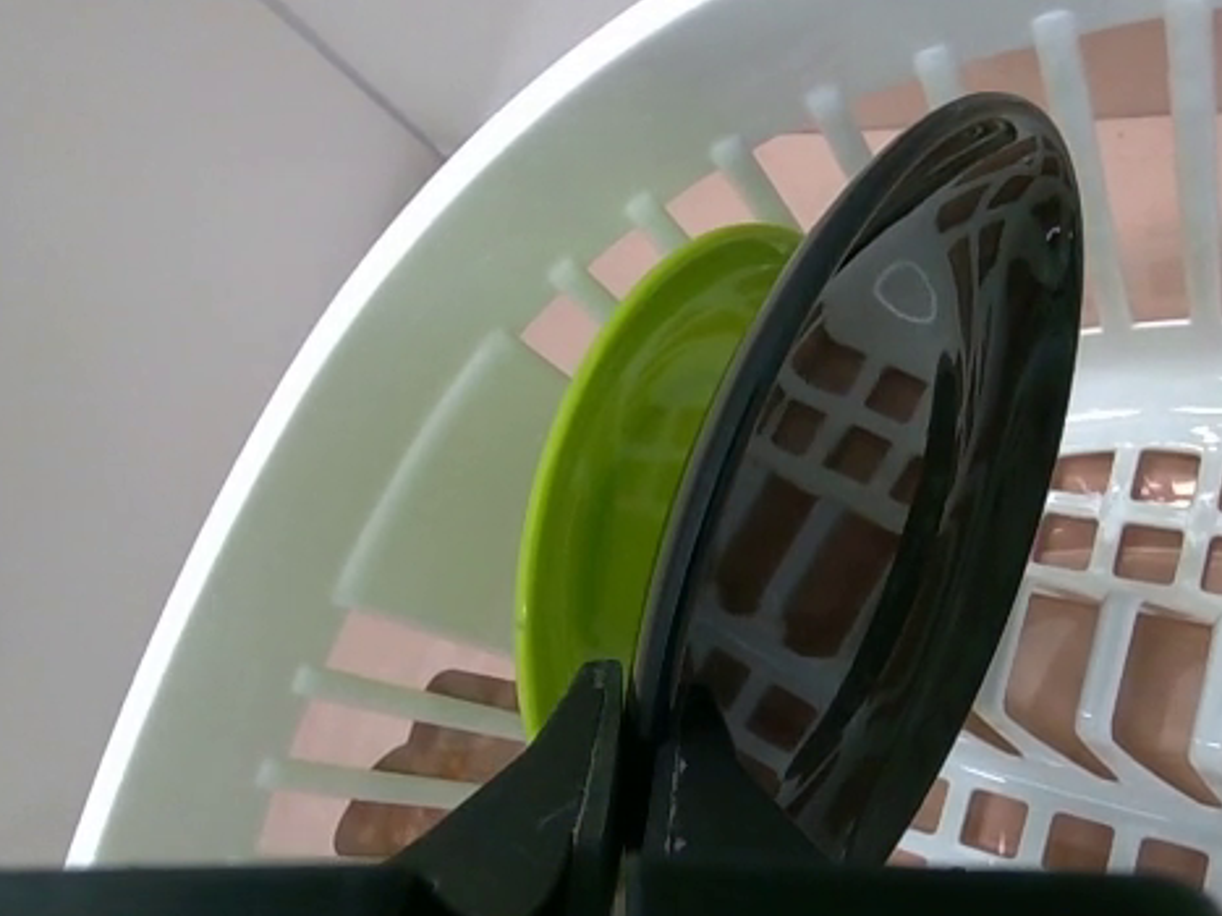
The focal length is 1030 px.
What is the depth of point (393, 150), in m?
0.457
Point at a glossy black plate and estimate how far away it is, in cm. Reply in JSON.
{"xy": [904, 469], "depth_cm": 16.8}
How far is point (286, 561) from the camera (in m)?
0.219
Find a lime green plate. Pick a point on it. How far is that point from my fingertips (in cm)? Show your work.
Where the fingertips would meet: pixel (651, 697), depth ≈ 14.9 cm
Lime green plate: pixel (616, 469), depth ≈ 19.5 cm
Forward = object depth − fingertip depth = 19.5 − 14.9 = 4.6 cm
Right of the fingertips ≈ -0.9 cm
Down from the fingertips ≈ -3.8 cm
Total distance = √(forward² + right² + down²) = √(4.6² + (-0.9)² + (-3.8)²) = 6.0 cm
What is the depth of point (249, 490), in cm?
20.9
